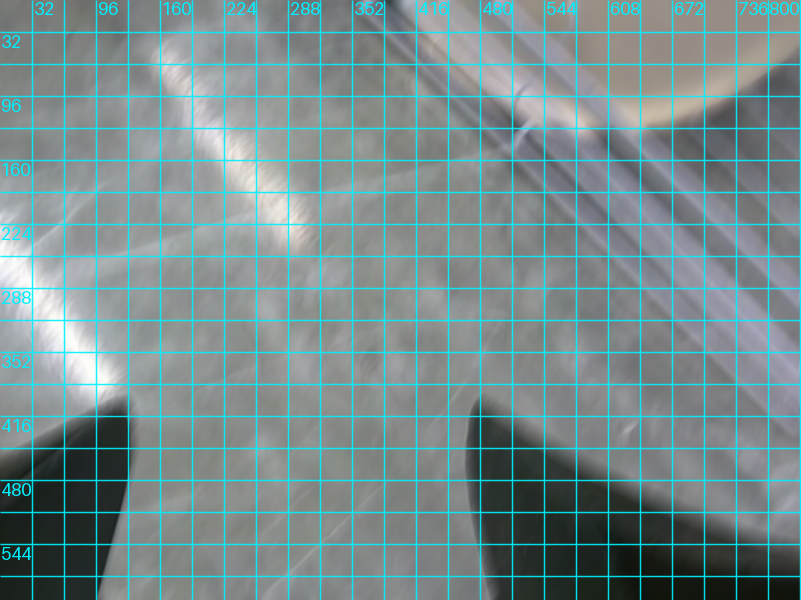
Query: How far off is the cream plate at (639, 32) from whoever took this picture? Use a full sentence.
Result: The cream plate at (639, 32) lies at roughly 245 mm from the camera.
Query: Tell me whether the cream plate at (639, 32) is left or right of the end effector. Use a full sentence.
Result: In the photo, the cream plate at (639, 32) is found to the right of the gripper.
